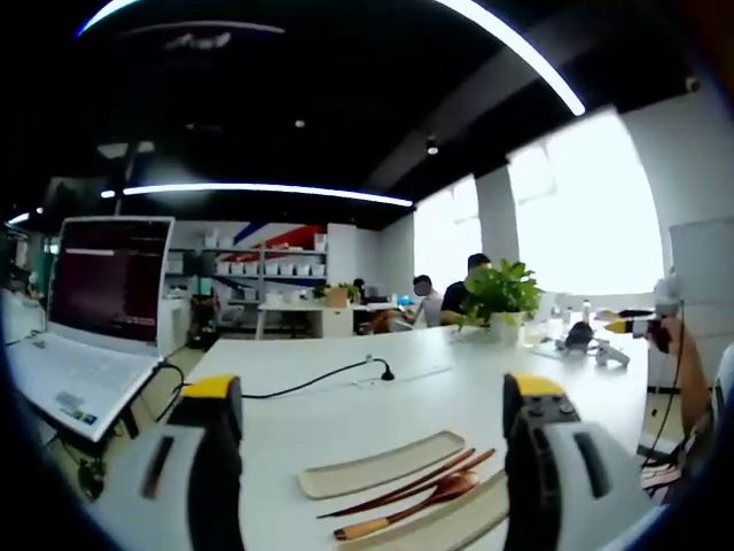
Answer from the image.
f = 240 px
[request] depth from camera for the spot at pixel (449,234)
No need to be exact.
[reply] About 3.51 meters
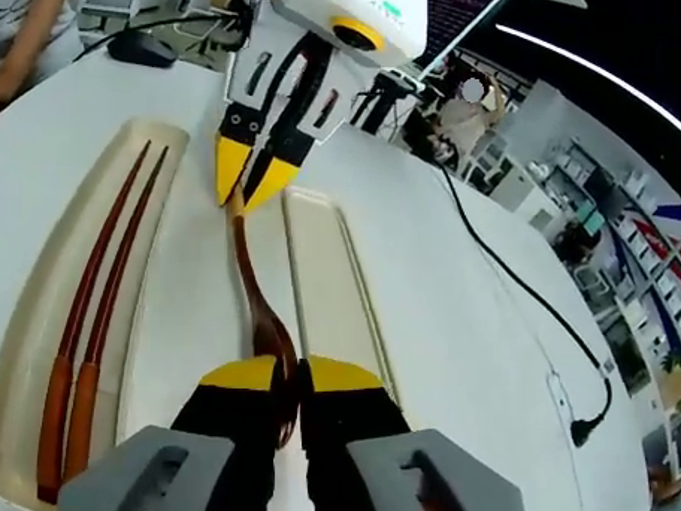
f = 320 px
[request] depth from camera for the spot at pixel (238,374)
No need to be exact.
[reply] About 0.09 meters
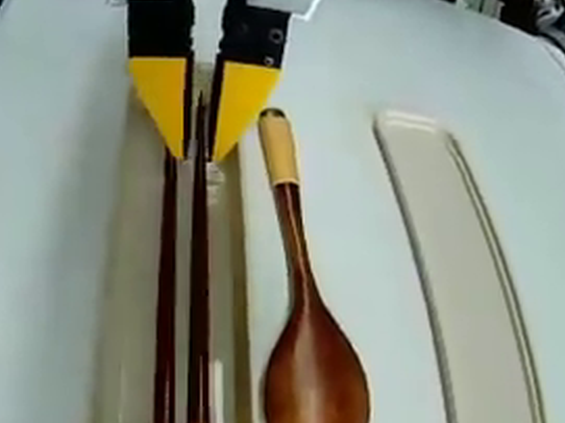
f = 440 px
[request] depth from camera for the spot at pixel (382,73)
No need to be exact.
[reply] About 0.30 meters
